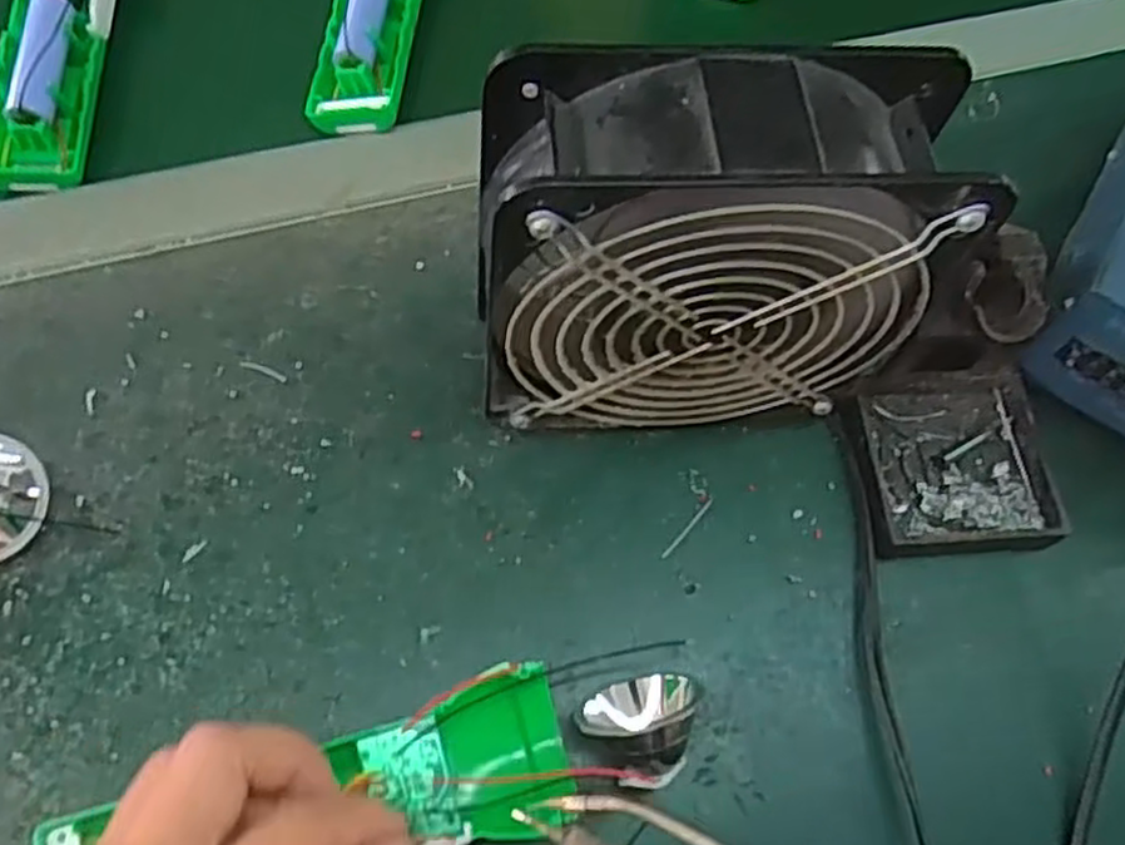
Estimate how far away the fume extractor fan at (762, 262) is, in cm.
31.1
